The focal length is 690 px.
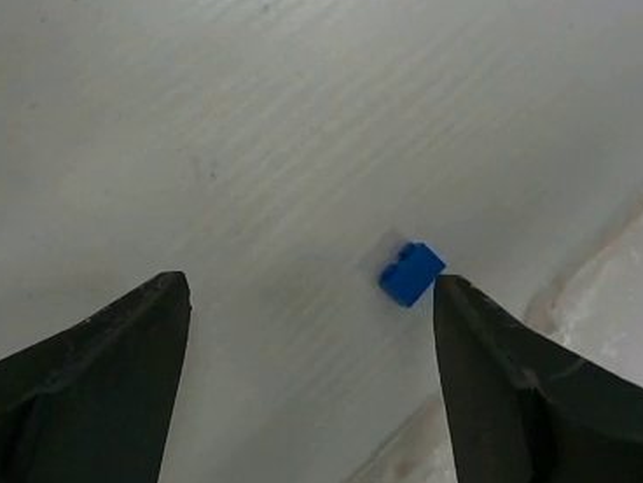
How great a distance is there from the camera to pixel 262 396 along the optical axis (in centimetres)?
18.5

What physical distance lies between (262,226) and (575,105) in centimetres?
10.2

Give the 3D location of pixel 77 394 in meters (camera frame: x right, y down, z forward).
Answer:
(-0.031, 0.020, 0.089)

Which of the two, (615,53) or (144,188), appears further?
(615,53)

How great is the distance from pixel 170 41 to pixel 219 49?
13 mm

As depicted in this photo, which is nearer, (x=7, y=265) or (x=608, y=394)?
(x=608, y=394)

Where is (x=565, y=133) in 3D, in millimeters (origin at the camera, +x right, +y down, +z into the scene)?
(74, -33, 203)

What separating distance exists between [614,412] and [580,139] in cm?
14.7

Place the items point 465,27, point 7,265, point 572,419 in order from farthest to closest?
point 465,27 > point 7,265 > point 572,419

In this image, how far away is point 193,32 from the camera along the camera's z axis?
0.611 feet

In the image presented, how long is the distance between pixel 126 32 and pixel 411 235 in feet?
0.314

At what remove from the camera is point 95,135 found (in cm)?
18.1

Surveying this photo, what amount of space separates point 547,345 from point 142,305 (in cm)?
6.9

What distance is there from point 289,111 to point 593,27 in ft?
0.327

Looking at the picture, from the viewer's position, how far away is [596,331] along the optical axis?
0.656ft

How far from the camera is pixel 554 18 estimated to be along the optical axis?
205 millimetres

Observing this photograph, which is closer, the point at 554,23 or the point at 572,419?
the point at 572,419

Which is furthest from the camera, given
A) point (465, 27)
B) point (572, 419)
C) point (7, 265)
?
point (465, 27)

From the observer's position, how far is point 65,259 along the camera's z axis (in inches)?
7.01

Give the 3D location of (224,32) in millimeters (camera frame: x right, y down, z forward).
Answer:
(-27, -58, 188)

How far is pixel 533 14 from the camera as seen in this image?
0.668 feet

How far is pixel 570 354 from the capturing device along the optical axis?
0.319 feet

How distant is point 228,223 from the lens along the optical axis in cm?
18.5
